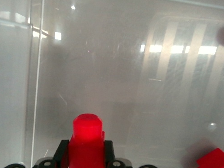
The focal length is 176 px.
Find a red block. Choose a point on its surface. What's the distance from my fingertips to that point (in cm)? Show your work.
Where the fingertips would meet: pixel (86, 157), depth ≈ 16.4 cm
Red block: pixel (87, 154), depth ≈ 14.5 cm
Ahead = object depth - fingertip depth = 14.5 - 16.4 = -1.9 cm
Right of the fingertips ≈ 0.2 cm
Down from the fingertips ≈ -1.0 cm
Straight-line distance = √(ahead² + right² + down²) = √((-1.9)² + 0.2² + (-1.0)²) = 2.2 cm
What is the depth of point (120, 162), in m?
0.12
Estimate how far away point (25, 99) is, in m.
0.23
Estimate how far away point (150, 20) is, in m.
0.21
